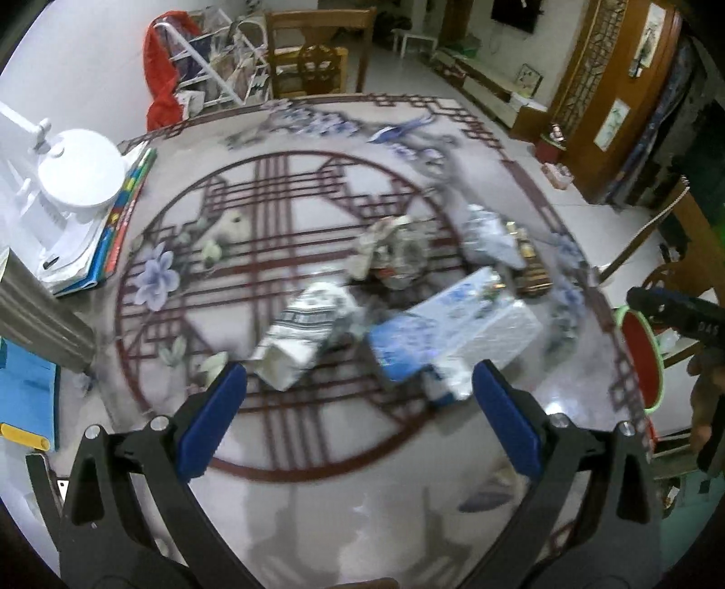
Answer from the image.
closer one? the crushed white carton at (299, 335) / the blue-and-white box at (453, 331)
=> crushed white carton
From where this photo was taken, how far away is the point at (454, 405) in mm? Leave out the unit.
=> 227
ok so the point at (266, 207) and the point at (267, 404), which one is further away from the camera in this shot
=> point at (266, 207)
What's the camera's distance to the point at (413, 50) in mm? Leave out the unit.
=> 3191
